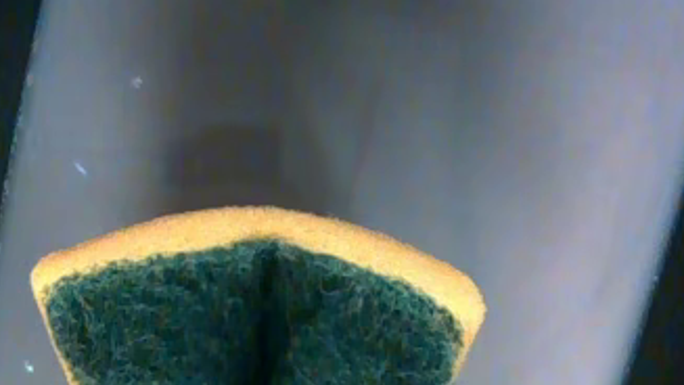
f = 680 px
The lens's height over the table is 176 mm.
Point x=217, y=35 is 0 mm above the table.
